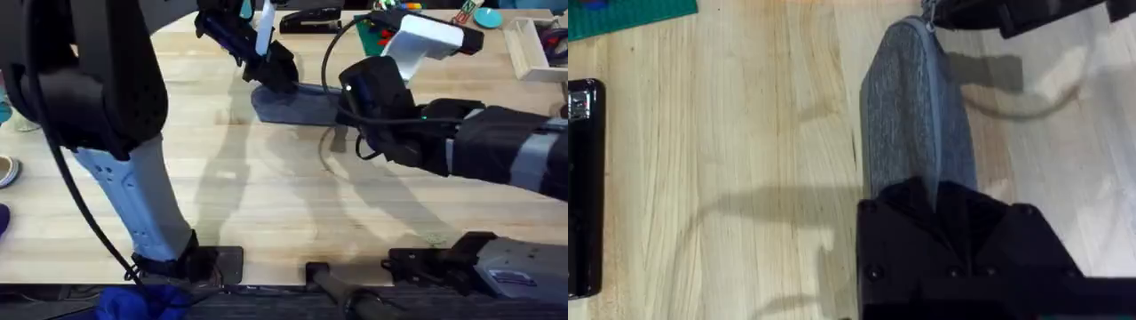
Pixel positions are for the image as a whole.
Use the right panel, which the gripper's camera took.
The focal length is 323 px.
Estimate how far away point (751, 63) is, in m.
0.302
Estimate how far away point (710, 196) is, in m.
0.278
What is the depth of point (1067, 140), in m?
0.291
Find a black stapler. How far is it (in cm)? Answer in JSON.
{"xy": [583, 186], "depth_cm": 26.7}
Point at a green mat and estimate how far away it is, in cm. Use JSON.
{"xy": [629, 16], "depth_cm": 30.7}
